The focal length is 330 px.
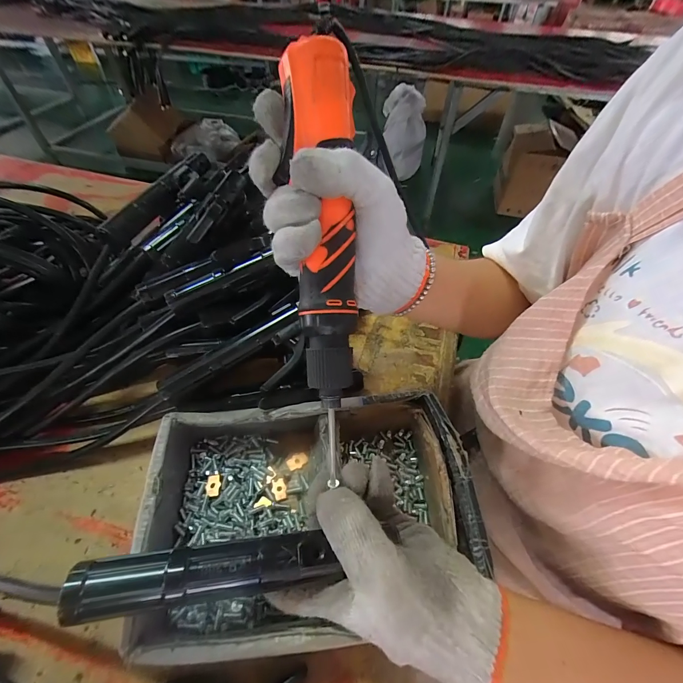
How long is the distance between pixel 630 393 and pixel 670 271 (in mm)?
67

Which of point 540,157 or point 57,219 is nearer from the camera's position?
point 57,219

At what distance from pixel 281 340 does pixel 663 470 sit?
281 mm

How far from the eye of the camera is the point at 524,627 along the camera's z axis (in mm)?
198

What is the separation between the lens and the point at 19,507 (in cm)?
30.5

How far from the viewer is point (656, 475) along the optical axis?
15.0cm

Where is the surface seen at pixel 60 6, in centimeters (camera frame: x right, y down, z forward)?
(-150.5, -179.2, 177.9)

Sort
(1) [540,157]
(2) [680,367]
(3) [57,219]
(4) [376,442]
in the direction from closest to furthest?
(2) [680,367], (4) [376,442], (3) [57,219], (1) [540,157]

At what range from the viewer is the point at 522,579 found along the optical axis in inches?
13.05

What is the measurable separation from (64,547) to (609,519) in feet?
1.34

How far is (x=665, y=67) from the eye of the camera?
19.0cm

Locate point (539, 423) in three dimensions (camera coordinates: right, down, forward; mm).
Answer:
(129, 53, 216)

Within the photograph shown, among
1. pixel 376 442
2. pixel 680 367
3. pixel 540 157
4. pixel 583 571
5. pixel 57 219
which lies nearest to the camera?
pixel 680 367

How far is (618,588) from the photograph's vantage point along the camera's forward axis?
20.5 centimetres

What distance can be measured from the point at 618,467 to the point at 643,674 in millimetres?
136

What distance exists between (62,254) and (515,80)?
163.4 cm

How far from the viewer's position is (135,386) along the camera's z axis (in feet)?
1.25

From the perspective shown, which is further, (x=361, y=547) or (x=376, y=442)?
(x=376, y=442)

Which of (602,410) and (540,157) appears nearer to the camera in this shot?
(602,410)

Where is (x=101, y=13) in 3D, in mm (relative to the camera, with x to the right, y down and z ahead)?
(-1197, -1637, 1658)

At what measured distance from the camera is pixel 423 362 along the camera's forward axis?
421 millimetres

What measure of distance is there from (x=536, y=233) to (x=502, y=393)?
0.483 ft

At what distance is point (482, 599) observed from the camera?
20.2cm
